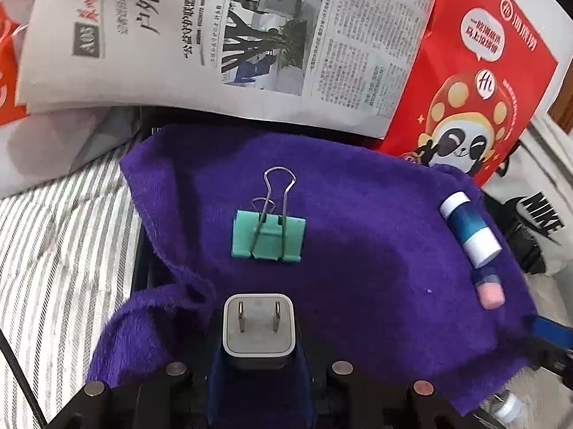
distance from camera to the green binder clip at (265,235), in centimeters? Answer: 15.6 centimeters.
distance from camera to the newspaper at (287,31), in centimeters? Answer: 13.4 centimeters.
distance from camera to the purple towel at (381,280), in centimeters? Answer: 17.2 centimeters.
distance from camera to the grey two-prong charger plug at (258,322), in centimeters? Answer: 9.8 centimeters.
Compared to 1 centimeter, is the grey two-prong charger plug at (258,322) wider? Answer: Yes.
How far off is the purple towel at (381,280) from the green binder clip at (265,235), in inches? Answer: 3.4 inches.
